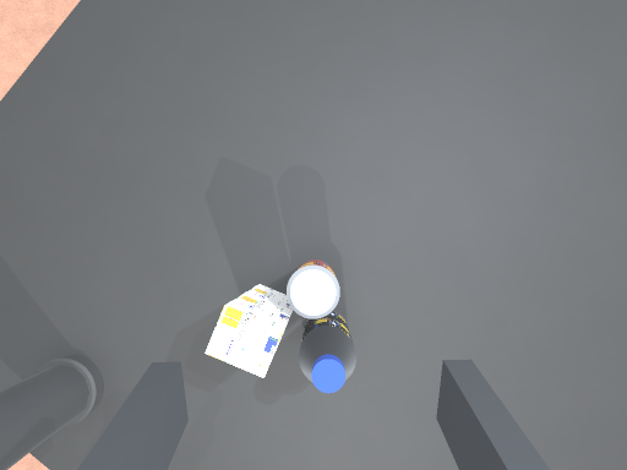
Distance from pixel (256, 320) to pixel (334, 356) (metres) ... 0.080 metres
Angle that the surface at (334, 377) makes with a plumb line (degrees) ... 90°
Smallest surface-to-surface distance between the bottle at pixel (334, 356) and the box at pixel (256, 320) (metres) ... 0.023 metres
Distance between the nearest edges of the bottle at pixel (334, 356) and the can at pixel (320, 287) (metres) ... 0.015 metres
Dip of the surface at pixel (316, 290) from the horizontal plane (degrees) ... 0°
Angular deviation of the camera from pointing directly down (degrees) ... 2°
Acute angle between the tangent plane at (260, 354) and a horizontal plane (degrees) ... 0°
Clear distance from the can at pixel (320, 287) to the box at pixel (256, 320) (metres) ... 0.010 metres
